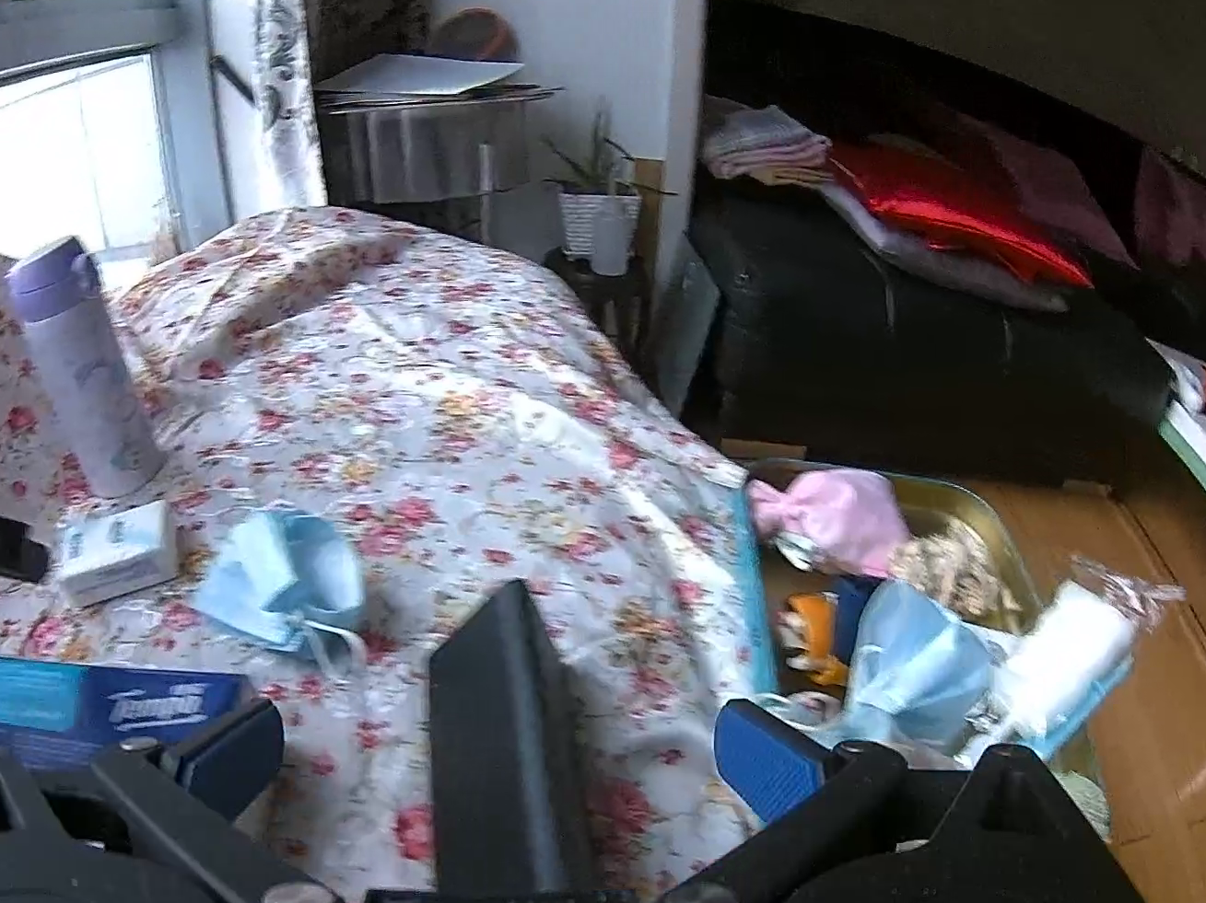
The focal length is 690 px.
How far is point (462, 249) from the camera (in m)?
0.762
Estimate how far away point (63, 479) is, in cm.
43.0
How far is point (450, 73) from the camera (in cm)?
80.8
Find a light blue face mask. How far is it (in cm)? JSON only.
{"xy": [284, 581], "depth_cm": 30.1}
